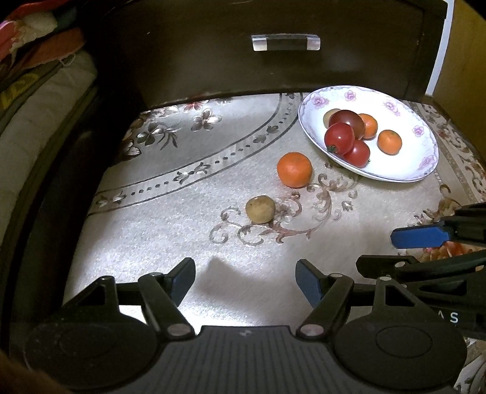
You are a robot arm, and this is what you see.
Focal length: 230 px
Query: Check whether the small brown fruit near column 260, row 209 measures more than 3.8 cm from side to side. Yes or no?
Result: no
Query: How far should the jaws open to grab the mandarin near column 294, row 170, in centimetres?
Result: The width across the mandarin near column 294, row 170 works out to 3.5 cm.
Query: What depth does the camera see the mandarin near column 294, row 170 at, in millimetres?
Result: From the lens, the mandarin near column 294, row 170 is about 203 mm away.
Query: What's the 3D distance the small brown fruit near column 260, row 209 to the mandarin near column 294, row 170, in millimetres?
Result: The distance of the small brown fruit near column 260, row 209 from the mandarin near column 294, row 170 is about 52 mm.
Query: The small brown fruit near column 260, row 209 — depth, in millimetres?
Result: The small brown fruit near column 260, row 209 appears at a camera distance of 186 mm.
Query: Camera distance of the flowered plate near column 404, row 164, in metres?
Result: From the lens, the flowered plate near column 404, row 164 is about 0.212 m away.
